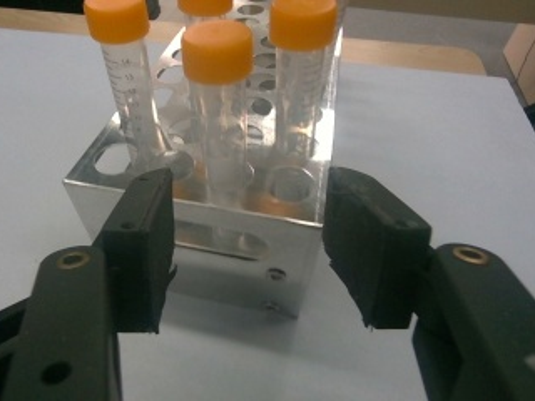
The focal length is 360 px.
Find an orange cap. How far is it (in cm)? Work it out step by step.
Pixel: (116, 17)
Endpoints: (87, 22), (147, 22)
Apparent size = 147 − 87 = 60 px
Real size ≈ 2.0 cm
Depth = focal length × real size ÷ apparent size = 360 × 2.0 ÷ 60 = 12.0 cm
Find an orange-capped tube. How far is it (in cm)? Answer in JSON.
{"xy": [218, 40], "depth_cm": 10.2}
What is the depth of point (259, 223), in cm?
13.1
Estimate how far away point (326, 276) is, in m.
0.194
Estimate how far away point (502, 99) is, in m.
0.305
